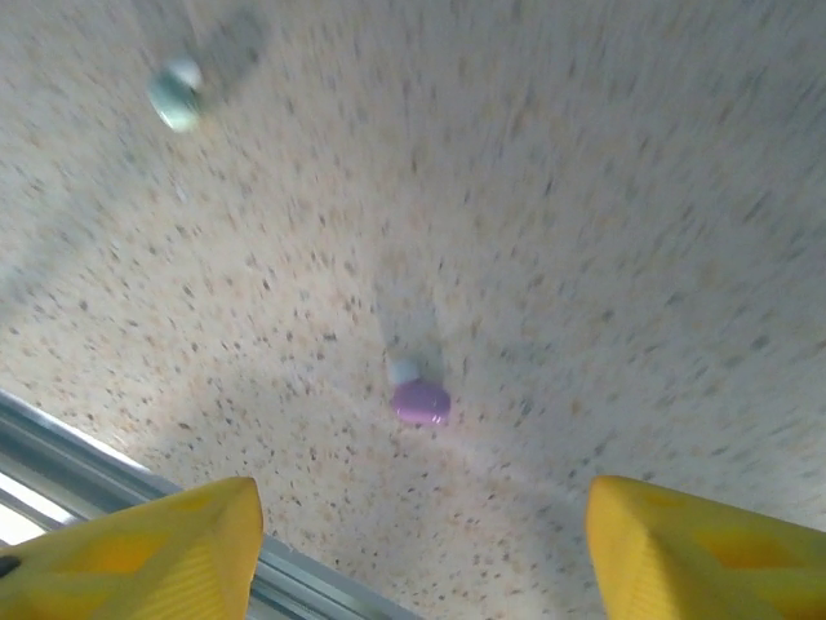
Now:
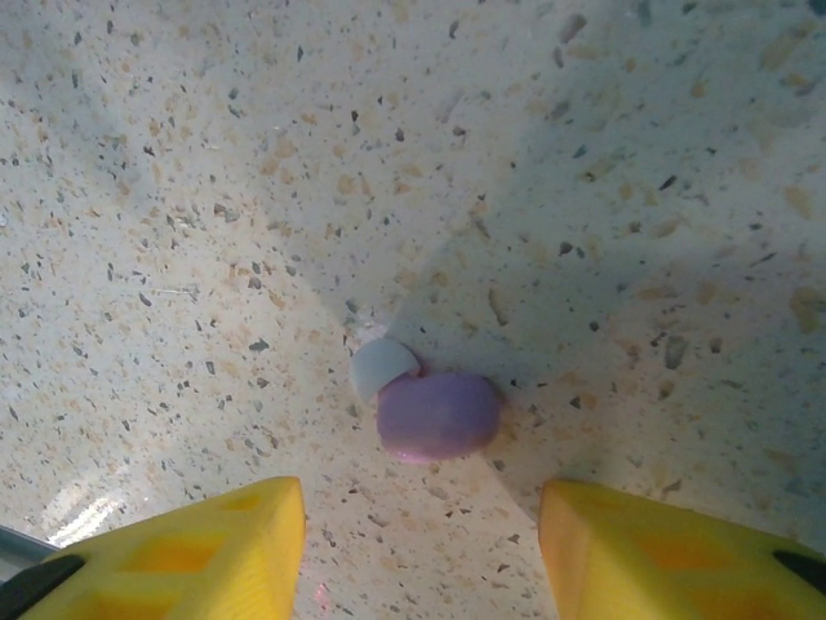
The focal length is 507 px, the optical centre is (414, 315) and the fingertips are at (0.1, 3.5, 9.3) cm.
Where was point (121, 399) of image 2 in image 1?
[203, 331]
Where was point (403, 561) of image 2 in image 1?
[354, 476]
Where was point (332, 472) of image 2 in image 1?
[337, 416]
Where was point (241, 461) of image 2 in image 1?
[277, 395]
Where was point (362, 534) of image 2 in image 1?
[336, 456]
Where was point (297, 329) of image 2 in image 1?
[359, 338]
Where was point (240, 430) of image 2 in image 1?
[288, 377]
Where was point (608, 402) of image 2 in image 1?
[493, 421]
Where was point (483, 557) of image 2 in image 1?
[403, 482]
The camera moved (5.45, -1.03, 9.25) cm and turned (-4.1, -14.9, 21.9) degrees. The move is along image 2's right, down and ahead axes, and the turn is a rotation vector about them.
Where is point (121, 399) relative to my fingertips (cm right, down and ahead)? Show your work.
Match in image 1: (203, 331)
Lens distortion: small
Without the rotation = (203, 331) rotated by (4.1, 14.9, -21.9) degrees = (356, 344)
Disparity in x = 356 - 121 = 235 px
Pixels from centre = 356 - 414 = -58 px
Depth = (focal length * move right - pixels from centre * move ahead) / disparity = (507 * 5.45 - (-58) * 9.25) / 235 = (2763.15 - (-536.5)) / 235 = 3299.65 / 235 = 14.0 cm
Right of the camera = (x - centre x) * depth / focal length = (121 - 414) * 14.0 / 507 = -8.1 cm
Down from the camera = (y - centre y) * depth / focal length = (399 - 315) * 14.0 / 507 = 2.3 cm
From the fingertips = (right, down, depth) - fingertips = (-8.1, 2.3, 14.0) - (0.1, 3.5, 9.3) = (-8.2, -1.2, 4.7) cm
Between the fingers? no
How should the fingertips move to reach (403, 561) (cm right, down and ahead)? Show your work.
Match in image 1: (354, 476)
Lens distortion: small
Without the rotation = (354, 476) rotated by (4.1, 14.9, -21.9) degrees = (541, 426)
Disparity in x = 541 - 403 = 138 px
Pixels from centre = 541 - 414 = 127 px
Depth = (focal length * move right - pixels from centre * move ahead) / disparity = (507 * 5.45 - 127 * 9.25) / 138 = (2763.15 - 1174.75) / 138 = 1588.4 / 138 = 11.5 cm
Right of the camera = (x - centre x) * depth / focal length = (403 - 414) * 11.5 / 507 = -0.2 cm
Down from the camera = (y - centre y) * depth / focal length = (561 - 315) * 11.5 / 507 = 5.6 cm
From the fingertips = (right, down, depth) - fingertips = (-0.2, 5.6, 11.5) - (0.1, 3.5, 9.3) = (-0.3, 2.1, 2.2) cm
Between the fingers? no
